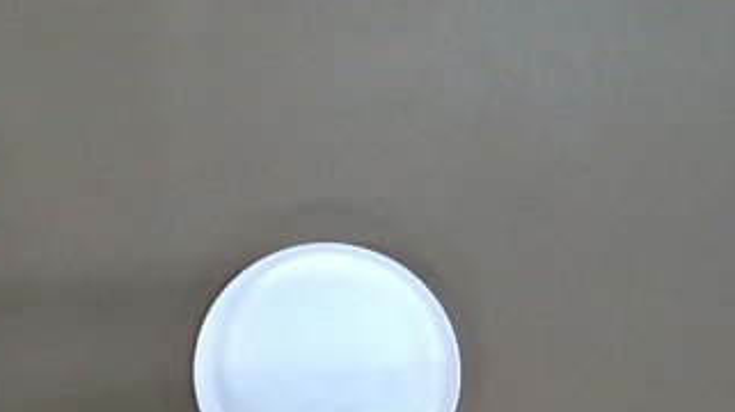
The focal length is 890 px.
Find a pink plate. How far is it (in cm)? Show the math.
Position in the image: (312, 328)
Endpoints: (193, 373), (461, 373)
Size in pixels = 461 - 193 = 268 px
Physical size: about 18.6 cm
Distance from the camera = focal length * physical size / size in pixels = 890 * 18.6 / 268 = 61.8 cm
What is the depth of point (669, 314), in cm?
61.8
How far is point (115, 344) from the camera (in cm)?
63.1
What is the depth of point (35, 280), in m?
0.625
